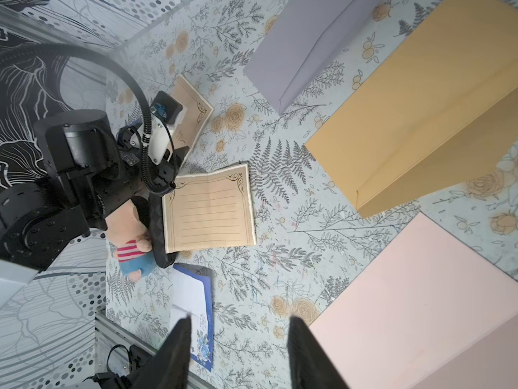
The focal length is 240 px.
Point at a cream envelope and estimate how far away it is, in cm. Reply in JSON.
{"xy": [425, 129], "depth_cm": 26.4}
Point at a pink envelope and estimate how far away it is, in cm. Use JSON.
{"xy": [432, 333], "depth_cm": 26.1}
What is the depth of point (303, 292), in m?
0.349
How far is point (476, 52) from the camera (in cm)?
24.0
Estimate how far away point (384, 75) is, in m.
0.287
